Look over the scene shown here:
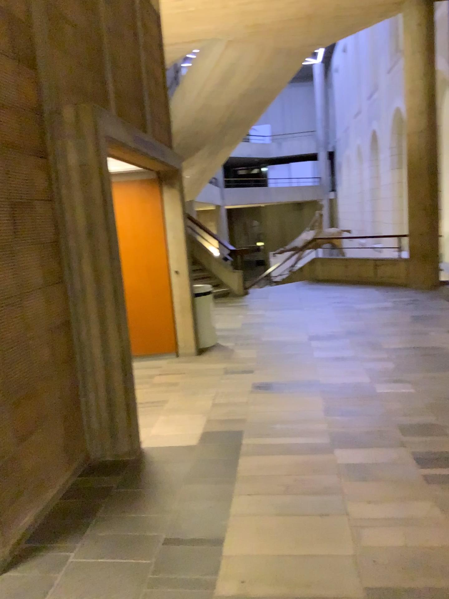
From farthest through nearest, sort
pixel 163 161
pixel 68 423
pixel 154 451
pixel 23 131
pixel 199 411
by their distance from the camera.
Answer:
pixel 163 161 > pixel 199 411 > pixel 154 451 > pixel 68 423 > pixel 23 131

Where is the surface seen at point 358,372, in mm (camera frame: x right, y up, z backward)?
(1239, -730, -4598)

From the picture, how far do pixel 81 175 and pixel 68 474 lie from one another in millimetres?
1814

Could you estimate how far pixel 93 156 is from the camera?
10.2 ft

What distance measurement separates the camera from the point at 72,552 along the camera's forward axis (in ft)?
7.77

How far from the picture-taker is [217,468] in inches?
121

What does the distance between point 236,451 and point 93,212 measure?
1784 millimetres

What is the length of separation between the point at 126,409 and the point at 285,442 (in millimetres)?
1087

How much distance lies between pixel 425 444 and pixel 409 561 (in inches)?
44.3

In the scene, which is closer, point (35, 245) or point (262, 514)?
point (262, 514)

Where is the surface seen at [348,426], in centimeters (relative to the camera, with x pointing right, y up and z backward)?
(88, -94, -351)

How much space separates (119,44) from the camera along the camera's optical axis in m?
4.23

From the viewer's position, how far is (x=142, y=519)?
2580mm

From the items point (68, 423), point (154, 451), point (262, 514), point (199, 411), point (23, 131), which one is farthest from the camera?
point (199, 411)

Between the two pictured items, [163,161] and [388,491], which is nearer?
[388,491]

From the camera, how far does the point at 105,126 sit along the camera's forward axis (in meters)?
3.19

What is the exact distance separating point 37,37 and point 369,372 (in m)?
3.67

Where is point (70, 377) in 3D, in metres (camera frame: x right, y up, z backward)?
(-0.96, -0.53, -3.12)

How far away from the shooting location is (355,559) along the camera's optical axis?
7.13 ft

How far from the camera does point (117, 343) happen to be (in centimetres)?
322

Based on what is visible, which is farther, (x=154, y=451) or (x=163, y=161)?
(x=163, y=161)

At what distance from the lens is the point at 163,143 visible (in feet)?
15.0

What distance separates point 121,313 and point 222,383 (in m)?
1.71
